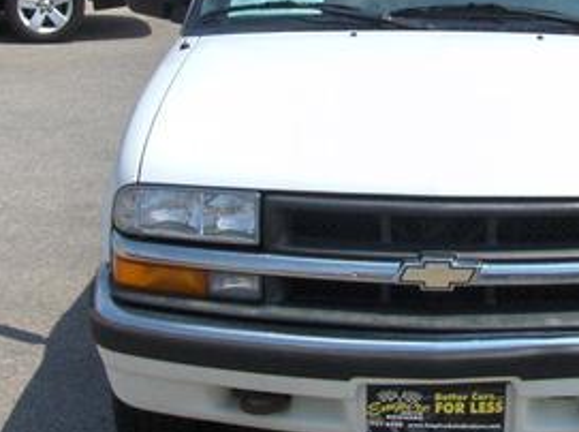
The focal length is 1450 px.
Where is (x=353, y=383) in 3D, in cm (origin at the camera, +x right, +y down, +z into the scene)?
(16, 41, 354)

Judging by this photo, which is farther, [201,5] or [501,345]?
[201,5]

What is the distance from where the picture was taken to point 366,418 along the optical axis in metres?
3.63

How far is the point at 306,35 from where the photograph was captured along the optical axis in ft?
14.7

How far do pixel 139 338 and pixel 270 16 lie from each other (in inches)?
54.7

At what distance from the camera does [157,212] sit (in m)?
3.74

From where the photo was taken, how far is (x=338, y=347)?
3513 mm

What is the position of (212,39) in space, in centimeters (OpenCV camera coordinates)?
(-24, -55, 457)

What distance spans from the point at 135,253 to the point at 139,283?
78 mm

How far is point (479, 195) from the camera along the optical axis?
351 cm

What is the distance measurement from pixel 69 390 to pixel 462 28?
1.80m

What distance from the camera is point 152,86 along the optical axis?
169 inches

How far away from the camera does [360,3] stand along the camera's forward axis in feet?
15.2

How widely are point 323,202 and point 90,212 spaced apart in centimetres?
374

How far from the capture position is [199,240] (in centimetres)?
368

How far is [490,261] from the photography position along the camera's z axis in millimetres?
3519

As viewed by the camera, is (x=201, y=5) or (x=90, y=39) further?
(x=90, y=39)

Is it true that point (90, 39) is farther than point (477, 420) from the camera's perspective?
Yes

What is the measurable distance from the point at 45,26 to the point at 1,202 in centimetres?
558

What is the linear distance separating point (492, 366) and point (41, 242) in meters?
3.63

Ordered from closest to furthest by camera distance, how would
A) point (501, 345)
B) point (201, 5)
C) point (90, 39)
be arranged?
point (501, 345)
point (201, 5)
point (90, 39)

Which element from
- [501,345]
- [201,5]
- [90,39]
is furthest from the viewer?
[90,39]

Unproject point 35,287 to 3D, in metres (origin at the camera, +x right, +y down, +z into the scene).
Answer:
(-1.04, 0.29, 6.11)
